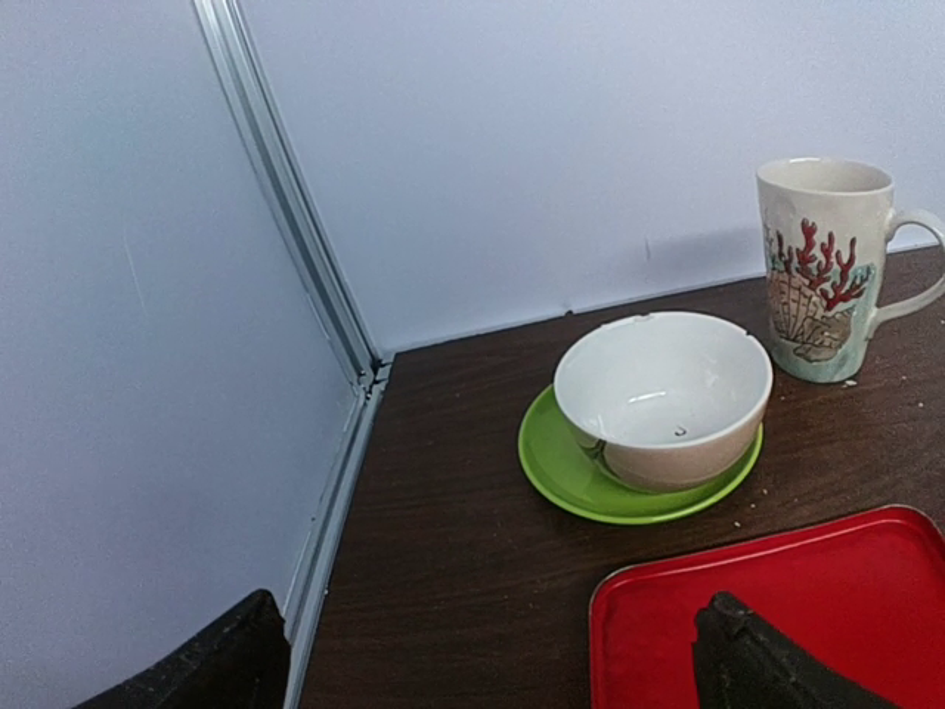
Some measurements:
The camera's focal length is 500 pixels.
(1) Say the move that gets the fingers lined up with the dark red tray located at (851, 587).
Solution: Right 175 millimeters, then down 82 millimeters.
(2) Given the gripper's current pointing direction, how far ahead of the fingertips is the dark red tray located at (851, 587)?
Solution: 58 millimeters.
